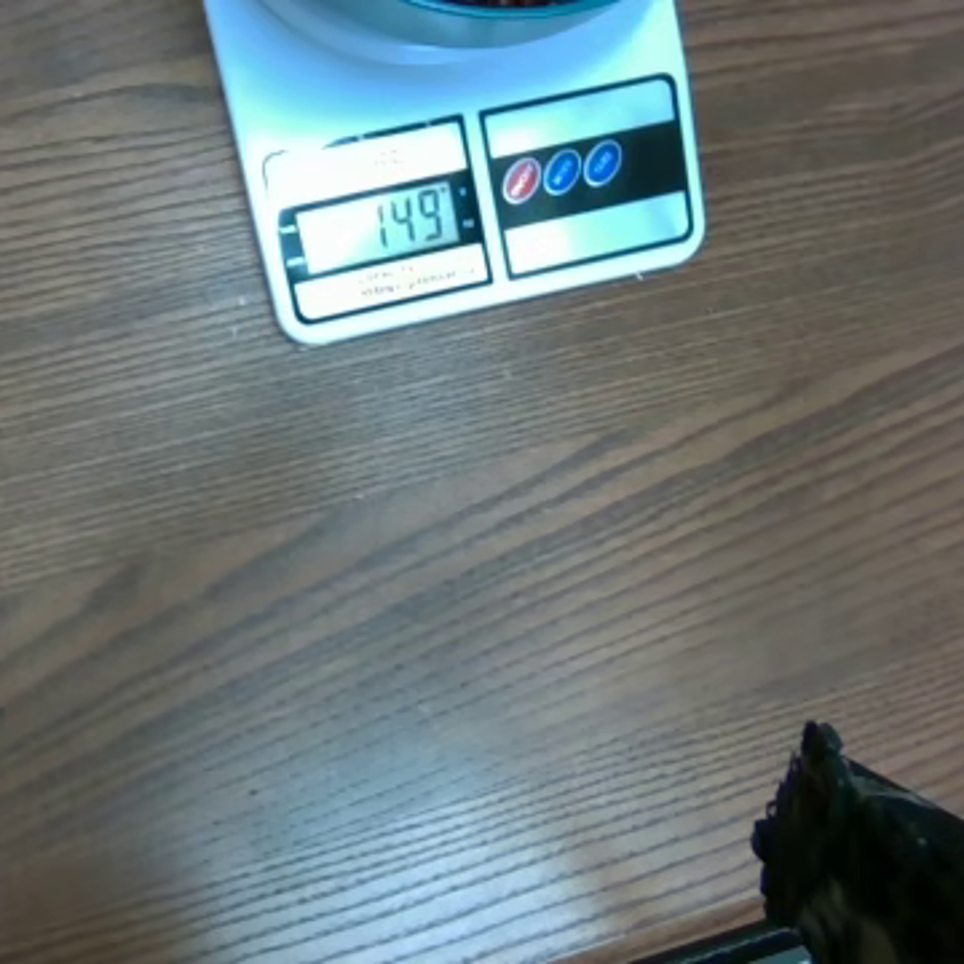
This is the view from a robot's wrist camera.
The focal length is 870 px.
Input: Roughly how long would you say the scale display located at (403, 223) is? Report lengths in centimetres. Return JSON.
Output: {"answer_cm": 5.1}
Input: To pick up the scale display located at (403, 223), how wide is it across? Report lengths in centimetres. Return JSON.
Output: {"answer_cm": 2.1}
